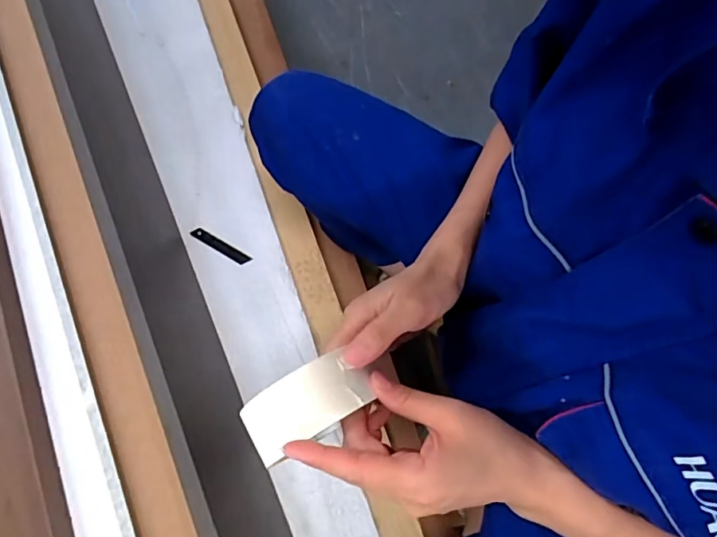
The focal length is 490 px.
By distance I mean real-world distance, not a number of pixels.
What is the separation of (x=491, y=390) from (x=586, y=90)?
7.87 inches

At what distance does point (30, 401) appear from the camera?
631 millimetres

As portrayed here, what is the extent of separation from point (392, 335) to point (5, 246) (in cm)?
64.9

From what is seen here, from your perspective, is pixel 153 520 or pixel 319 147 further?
pixel 319 147

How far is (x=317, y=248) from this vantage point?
0.744 m

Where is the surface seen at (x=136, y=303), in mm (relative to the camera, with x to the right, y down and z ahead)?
(-198, 31, 439)

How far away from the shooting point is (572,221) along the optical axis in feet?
0.967

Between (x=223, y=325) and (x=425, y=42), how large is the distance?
2.449ft

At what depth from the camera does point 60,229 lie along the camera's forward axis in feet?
1.441

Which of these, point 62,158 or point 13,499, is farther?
point 13,499

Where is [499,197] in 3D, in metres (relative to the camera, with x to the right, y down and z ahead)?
(0.096, -0.048, 0.332)

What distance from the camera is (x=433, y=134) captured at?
55.0 cm

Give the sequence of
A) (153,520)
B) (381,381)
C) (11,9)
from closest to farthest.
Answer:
(381,381), (153,520), (11,9)

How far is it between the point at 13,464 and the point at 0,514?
0.056 metres

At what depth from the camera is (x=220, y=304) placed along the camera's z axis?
2.314 feet

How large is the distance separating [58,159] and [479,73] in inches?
33.75

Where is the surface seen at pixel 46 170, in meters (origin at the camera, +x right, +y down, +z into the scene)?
(-0.289, -0.090, 0.456)

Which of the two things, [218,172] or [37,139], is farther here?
[218,172]

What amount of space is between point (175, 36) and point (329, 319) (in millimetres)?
546

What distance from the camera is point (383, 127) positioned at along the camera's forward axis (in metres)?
0.549

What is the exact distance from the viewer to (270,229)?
0.732 meters

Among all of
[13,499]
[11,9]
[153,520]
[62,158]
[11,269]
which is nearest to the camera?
[153,520]

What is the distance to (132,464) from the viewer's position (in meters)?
0.379
